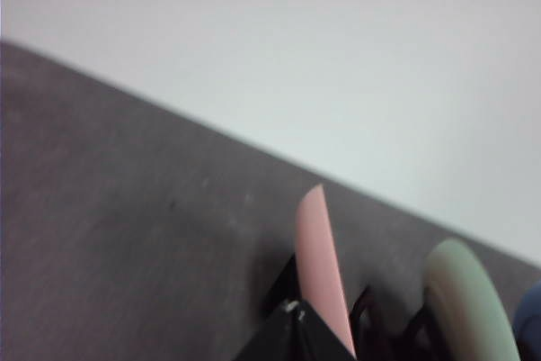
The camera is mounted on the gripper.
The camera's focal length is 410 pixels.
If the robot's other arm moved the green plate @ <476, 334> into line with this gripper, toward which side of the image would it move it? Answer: left
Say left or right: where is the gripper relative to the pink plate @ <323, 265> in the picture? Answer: left
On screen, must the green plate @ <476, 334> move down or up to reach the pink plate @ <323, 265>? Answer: up
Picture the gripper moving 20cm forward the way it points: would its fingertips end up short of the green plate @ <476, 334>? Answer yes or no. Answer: no
